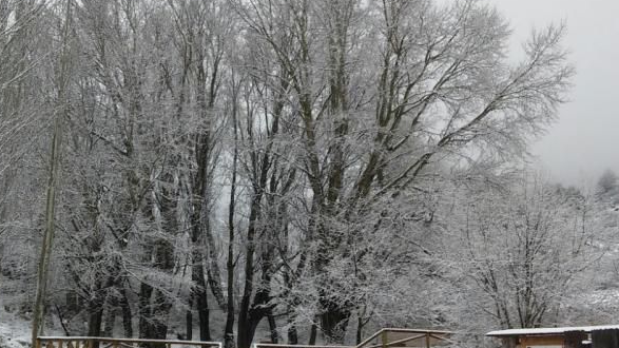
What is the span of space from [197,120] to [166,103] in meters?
1.31

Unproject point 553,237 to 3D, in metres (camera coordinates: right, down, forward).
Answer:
(6.52, 1.73, 17.59)

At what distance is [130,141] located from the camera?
2217 centimetres

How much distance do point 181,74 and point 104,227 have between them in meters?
6.77

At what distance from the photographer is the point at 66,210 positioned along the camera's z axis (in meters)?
21.3

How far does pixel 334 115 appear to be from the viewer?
21.2m

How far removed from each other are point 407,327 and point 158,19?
14424mm

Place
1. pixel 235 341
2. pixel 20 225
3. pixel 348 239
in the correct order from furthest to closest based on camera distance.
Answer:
pixel 235 341
pixel 348 239
pixel 20 225

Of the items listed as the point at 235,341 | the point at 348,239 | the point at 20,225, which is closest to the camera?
the point at 20,225

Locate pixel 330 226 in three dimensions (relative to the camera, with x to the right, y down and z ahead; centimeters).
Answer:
(66, 169, 2055)

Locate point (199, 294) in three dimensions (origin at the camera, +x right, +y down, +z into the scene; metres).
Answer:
(-4.21, 4.63, 23.89)

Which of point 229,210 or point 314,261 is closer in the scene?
point 314,261

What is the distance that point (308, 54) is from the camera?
876 inches

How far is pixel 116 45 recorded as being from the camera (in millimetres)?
22734

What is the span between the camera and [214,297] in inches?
1020

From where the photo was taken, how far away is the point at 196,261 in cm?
2343

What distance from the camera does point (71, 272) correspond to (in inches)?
839

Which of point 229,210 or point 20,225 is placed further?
point 229,210

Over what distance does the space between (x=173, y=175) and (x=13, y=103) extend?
11.4 m

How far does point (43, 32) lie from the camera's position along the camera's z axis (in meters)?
12.9

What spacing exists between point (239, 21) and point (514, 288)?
14.0 metres

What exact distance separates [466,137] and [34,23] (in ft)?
48.1
